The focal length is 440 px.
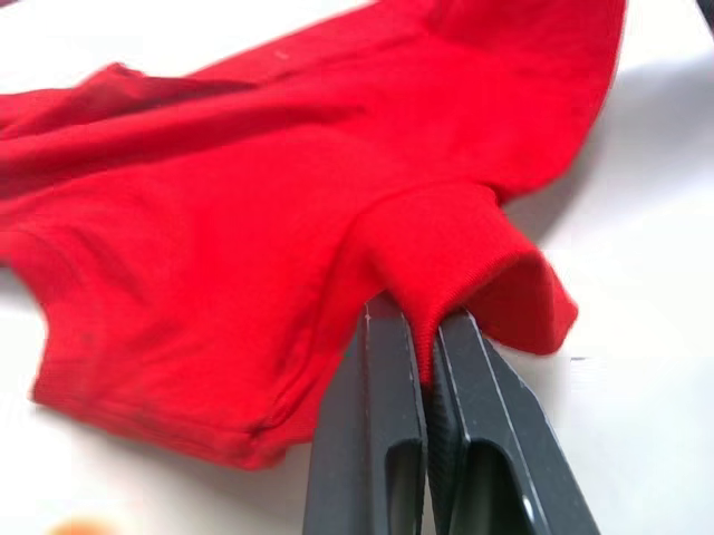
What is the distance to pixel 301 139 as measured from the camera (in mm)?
212

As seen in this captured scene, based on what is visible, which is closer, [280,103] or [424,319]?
[424,319]

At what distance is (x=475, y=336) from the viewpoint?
70 mm

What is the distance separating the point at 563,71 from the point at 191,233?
0.20 m

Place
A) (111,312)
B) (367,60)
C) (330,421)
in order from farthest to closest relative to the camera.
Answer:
(367,60) → (111,312) → (330,421)

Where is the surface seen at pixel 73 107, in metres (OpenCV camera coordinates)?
(-0.149, -0.084, 0.227)

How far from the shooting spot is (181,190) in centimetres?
20.5

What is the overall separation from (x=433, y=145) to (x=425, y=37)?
93mm

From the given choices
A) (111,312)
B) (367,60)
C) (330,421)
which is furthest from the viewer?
(367,60)

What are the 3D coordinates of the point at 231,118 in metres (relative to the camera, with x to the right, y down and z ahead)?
(-0.064, -0.075, 0.221)

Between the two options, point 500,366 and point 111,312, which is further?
point 111,312

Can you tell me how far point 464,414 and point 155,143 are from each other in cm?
21.0

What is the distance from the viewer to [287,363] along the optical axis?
0.12 metres

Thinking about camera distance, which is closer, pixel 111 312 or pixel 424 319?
pixel 424 319

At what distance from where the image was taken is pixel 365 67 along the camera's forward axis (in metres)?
0.24

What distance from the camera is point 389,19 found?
265 millimetres

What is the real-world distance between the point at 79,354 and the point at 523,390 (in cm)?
16.1

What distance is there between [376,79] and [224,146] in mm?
87

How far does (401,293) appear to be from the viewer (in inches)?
3.12

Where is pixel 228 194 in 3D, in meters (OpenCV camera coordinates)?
(-0.059, -0.033, 0.201)

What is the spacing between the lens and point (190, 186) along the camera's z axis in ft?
0.68

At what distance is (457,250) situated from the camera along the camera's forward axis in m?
0.09
